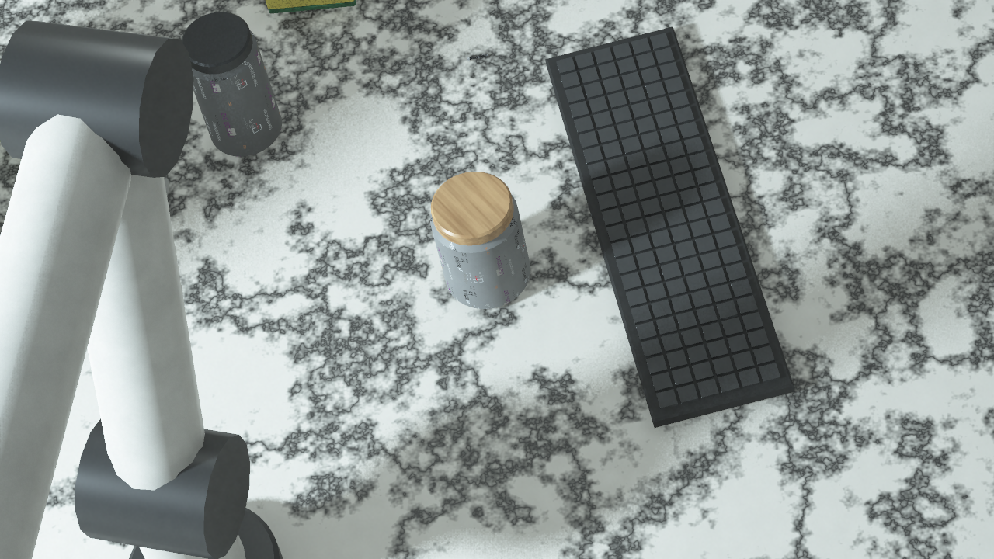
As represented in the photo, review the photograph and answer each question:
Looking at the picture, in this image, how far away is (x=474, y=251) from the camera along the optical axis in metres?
2.49

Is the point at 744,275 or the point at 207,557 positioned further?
the point at 744,275

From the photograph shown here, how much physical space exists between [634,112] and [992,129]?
1.116ft

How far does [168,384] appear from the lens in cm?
218.6

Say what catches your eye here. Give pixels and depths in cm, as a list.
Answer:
- keyboard [668,229]: 257.6 cm

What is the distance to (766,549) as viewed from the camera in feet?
7.85

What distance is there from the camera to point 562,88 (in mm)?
2686

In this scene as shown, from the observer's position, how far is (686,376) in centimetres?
248.1

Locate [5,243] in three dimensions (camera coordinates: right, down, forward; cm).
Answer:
(-35.3, -2.6, 198.0)

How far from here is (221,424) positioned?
253.8 cm

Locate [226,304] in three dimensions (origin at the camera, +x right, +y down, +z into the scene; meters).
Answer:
(-0.257, 0.024, 2.612)

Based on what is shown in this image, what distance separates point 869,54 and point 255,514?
0.75 metres

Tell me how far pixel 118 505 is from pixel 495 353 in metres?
0.44

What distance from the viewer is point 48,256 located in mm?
1964

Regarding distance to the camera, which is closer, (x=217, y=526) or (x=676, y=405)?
(x=217, y=526)

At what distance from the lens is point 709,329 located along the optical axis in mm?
2505

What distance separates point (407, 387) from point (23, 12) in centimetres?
63.9

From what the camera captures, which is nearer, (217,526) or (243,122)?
(217,526)
